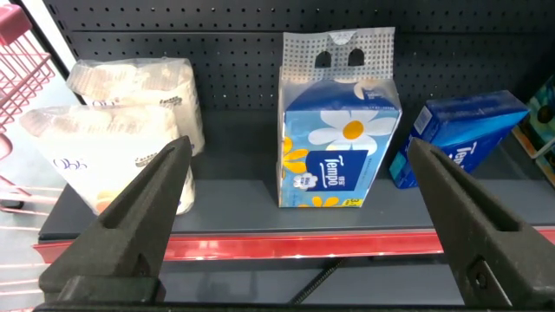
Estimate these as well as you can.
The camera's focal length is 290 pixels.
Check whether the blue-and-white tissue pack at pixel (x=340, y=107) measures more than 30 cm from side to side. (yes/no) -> No
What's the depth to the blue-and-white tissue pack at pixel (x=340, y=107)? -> 31.6 cm
